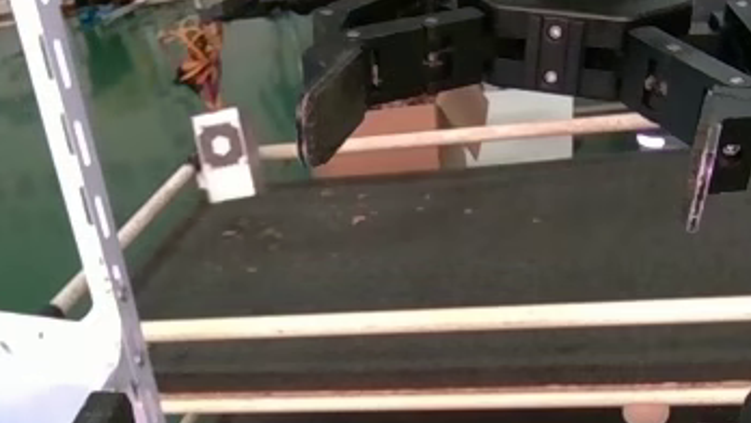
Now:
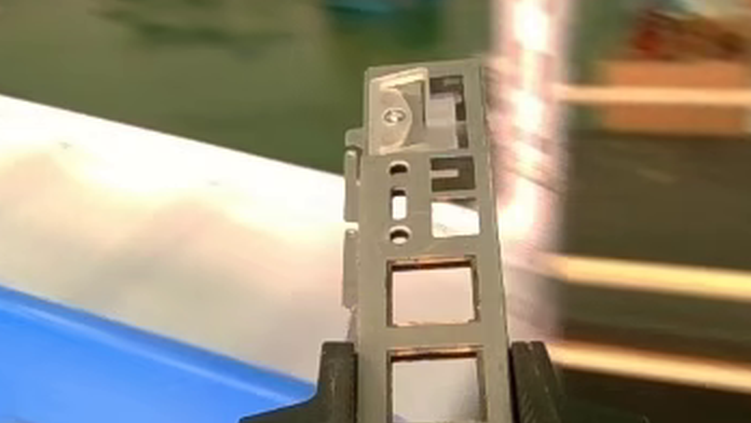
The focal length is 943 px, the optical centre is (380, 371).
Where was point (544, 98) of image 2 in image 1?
[93, 230]
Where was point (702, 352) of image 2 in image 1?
[394, 381]
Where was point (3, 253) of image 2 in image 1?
out of view
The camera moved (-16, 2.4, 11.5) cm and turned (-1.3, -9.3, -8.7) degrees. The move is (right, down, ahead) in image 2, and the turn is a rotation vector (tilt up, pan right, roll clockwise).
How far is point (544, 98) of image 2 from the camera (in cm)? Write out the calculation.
Same point in image 1: (93, 230)
Lens distortion: small
Corrected for the turn = (93, 230) rotated by (1.3, 9.3, 8.7) degrees = (278, 184)
Shift in x = 278 − 544 = -266 px
Pixels from centre = 278 − 380 = -102 px
Depth = (focal length × move right − pixels from centre × move ahead) ÷ shift = (943 × (-16) − (-102) × 11.5) ÷ (-266) = (-15088 − (-1173)) ÷ (-266) = -13915 ÷ (-266) = 52.3 cm
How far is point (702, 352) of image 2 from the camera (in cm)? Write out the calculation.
Same point in image 1: (394, 381)
Lens distortion: small
Corrected for the turn = (394, 381) rotated by (1.3, 9.3, 8.7) degrees = (548, 373)
Shift in x = 548 − 702 = -154 px
Pixels from centre = 548 − 380 = 168 px
Depth = (focal length × move right − pixels from centre × move ahead) ÷ shift = (943 × (-16) − 168 × 11.5) ÷ (-154) = (-15088 − 1932) ÷ (-154) = -17020 ÷ (-154) = 110.5 cm
